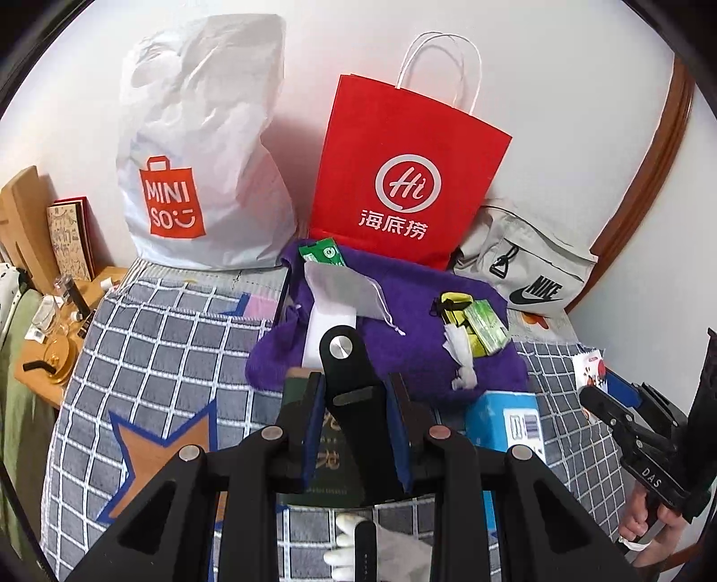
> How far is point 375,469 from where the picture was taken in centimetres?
10.8 centimeters
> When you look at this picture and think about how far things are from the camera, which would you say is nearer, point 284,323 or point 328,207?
point 284,323
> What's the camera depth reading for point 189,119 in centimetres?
17.1 centimeters
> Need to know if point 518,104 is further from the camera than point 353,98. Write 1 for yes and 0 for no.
1
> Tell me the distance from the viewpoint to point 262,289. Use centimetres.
35.4 centimeters
